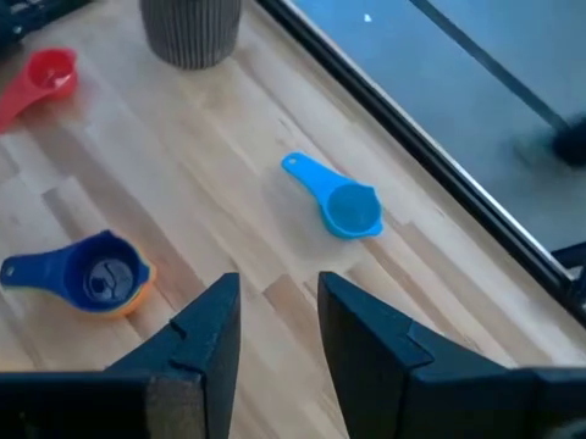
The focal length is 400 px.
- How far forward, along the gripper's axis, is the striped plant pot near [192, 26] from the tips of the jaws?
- 421 millimeters.
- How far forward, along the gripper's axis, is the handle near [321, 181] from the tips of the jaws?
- 358 millimeters.
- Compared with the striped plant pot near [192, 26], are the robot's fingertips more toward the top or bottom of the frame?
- Bottom.
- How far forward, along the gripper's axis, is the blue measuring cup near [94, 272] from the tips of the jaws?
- 272 millimeters.
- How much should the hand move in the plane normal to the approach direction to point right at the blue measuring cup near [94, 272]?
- 171 millimeters left / 140 millimeters down.
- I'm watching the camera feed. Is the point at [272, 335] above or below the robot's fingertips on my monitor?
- Below.
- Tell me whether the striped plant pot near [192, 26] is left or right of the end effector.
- Left.
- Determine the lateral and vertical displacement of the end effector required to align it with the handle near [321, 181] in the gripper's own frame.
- 76 millimeters right / 64 millimeters down.
